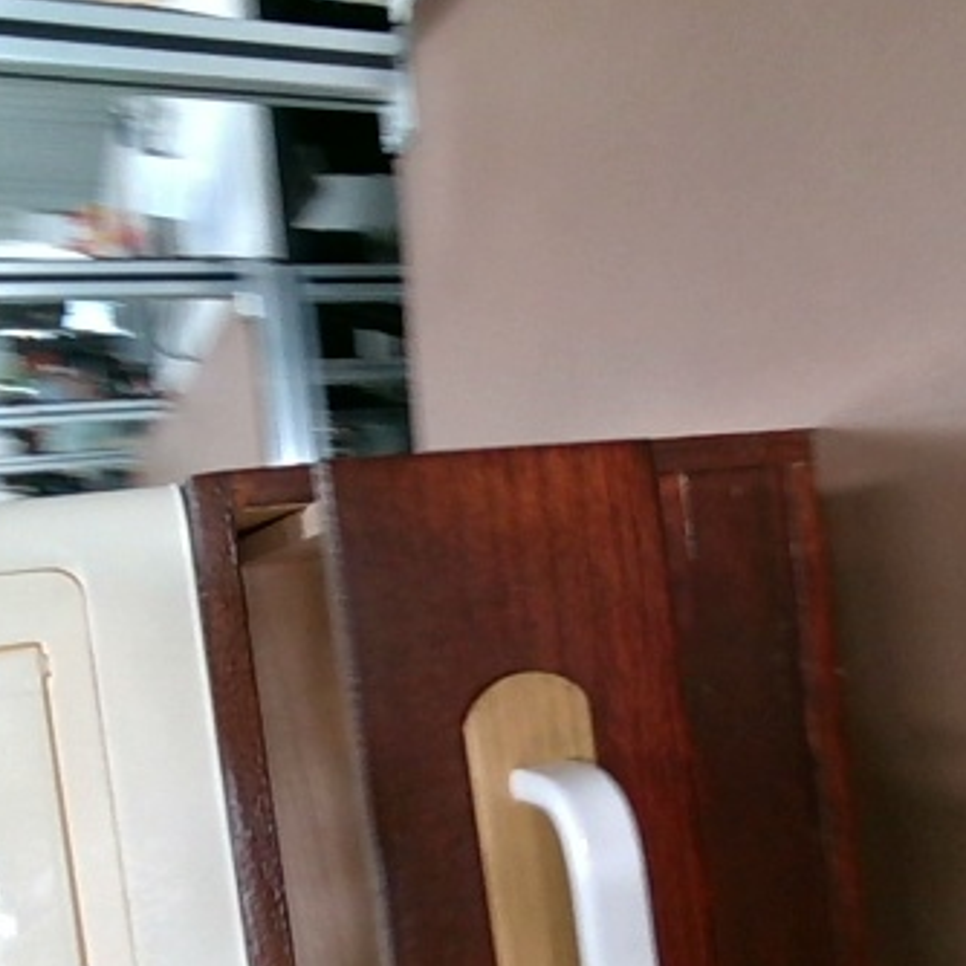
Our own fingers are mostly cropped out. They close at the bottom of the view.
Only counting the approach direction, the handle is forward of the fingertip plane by 0.09 metres.
